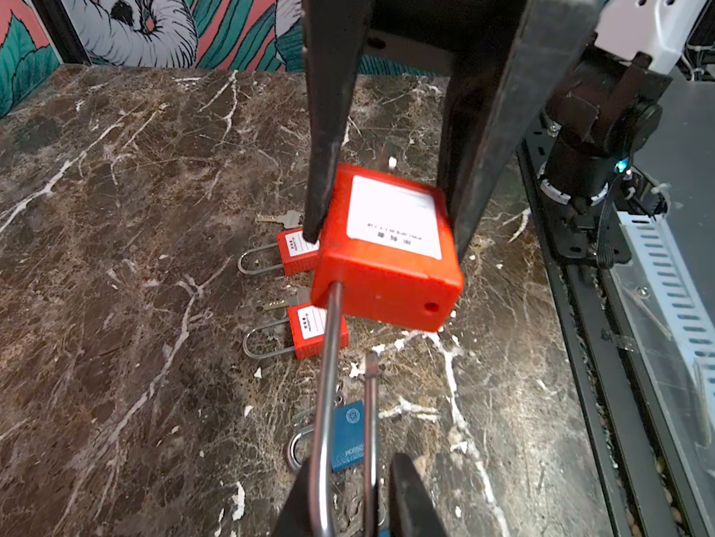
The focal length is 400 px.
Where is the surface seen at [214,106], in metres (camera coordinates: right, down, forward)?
(-0.204, -0.217, 0.567)

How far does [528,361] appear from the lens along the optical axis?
1.118 ft

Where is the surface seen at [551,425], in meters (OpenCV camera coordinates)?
(0.145, 0.109, 0.312)

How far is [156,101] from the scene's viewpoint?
577 millimetres

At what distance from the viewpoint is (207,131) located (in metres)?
0.534

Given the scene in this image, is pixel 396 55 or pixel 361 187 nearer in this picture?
pixel 361 187

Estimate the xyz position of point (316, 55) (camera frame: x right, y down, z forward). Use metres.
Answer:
(-0.011, -0.052, 0.102)

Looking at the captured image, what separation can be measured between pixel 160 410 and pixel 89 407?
5.6 cm

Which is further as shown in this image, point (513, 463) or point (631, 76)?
point (631, 76)

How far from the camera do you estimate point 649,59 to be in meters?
0.313

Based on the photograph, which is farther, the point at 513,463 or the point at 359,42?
the point at 513,463

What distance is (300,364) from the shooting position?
1.120 ft

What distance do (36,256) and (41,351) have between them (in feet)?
0.371

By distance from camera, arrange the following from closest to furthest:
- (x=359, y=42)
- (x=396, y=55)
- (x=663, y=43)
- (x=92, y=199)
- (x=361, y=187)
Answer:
1. (x=359, y=42)
2. (x=361, y=187)
3. (x=396, y=55)
4. (x=663, y=43)
5. (x=92, y=199)

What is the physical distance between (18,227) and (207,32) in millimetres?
415

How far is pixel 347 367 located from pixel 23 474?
24.2 cm

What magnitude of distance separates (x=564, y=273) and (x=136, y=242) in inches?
17.09

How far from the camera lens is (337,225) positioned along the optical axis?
10.9 cm

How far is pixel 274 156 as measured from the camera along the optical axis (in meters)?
0.500

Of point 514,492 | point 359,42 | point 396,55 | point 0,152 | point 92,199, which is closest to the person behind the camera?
point 359,42

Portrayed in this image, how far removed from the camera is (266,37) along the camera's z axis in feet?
2.156

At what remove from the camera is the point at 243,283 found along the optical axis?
0.390m

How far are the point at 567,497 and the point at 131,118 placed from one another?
0.631 metres
